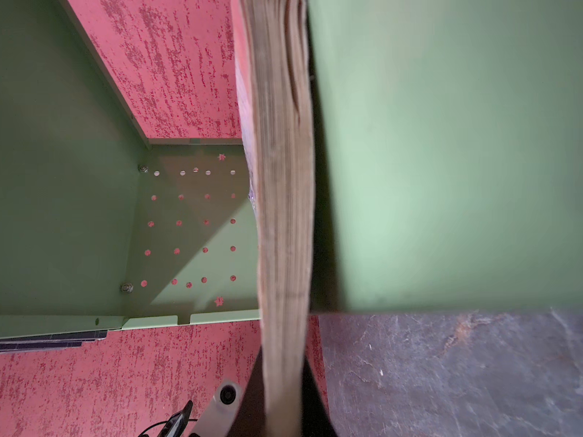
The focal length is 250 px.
Q1. how far between pixel x=26, y=363 and pixel x=81, y=144
I need it in inches. Answer in a sentence.
A1. The segment joining pixel x=26, y=363 and pixel x=81, y=144 has a length of 22.9 inches.

Q2. What's the range from the camera to pixel x=26, y=363 in inches? Tell me briefly.
A2. Measured from the camera, pixel x=26, y=363 is 18.6 inches away.

Q3. Estimate the camera's range to pixel x=30, y=262. I need it in inches. Tell me briefly.
A3. In camera coordinates, pixel x=30, y=262 has a depth of 5.2 inches.

Q4. What depth does the camera see pixel x=128, y=404 at in inches? Tell me briefly.
A4. The camera's distance to pixel x=128, y=404 comes out to 18.9 inches.

Q5. Pixel x=247, y=389 or pixel x=520, y=337: which one is farther away from the camera? Answer in a sentence.
A5. Of pixel x=247, y=389 and pixel x=520, y=337, the more distant from the viewpoint is pixel x=520, y=337.

Q6. If you stretched a string from pixel x=520, y=337 straight to pixel x=247, y=389, how long would it be in inches? Answer in a sentence.
A6. The vector from pixel x=520, y=337 to pixel x=247, y=389 has a length of 6.3 inches.

Q7. Let me know the depth of pixel x=92, y=250. I need it in inches. Tell me briefly.
A7. The camera sees pixel x=92, y=250 at a depth of 7.5 inches.

